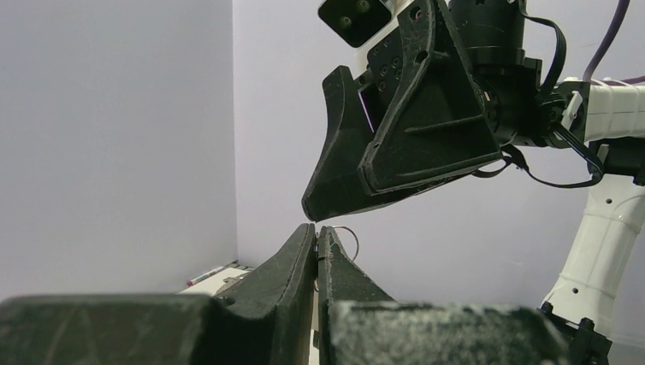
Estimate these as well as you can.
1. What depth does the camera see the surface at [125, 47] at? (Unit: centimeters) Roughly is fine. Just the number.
73
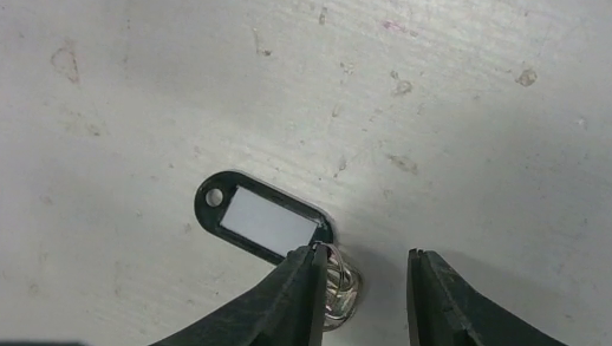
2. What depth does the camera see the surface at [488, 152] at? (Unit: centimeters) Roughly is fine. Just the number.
15
